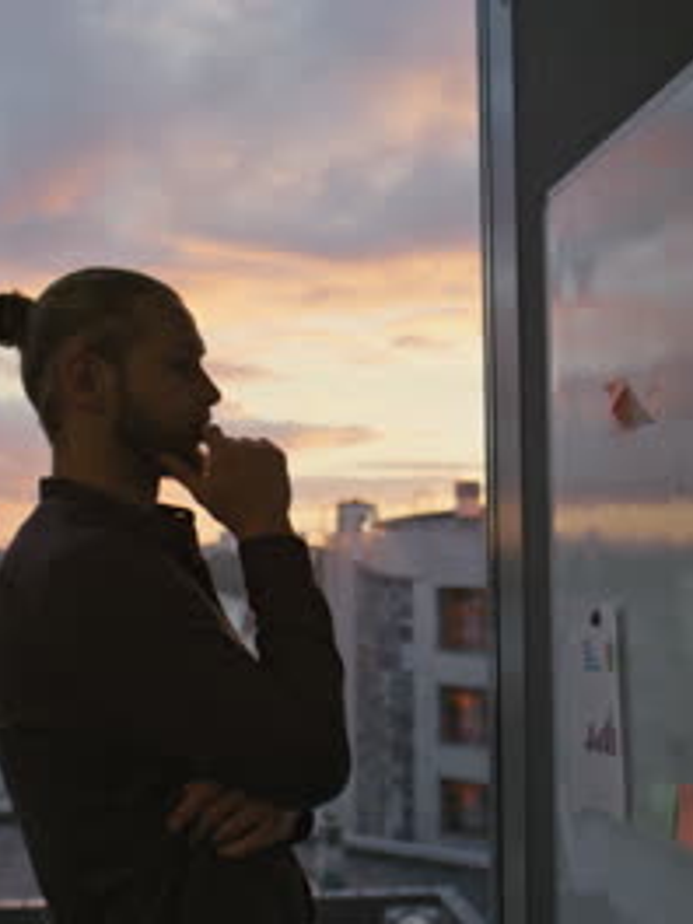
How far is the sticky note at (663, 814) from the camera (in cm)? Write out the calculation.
Opposite edges: (674, 783), (669, 838)
Real size: about 6.5 cm
Size in pixels = sqrt((674 - 669)^2 + (838 - 783)^2) = 55 px
Focal length: about 1160 px
Distance = focal length * real size / size in pixels = 1160 * 6.5 / 55 = 137.1 cm
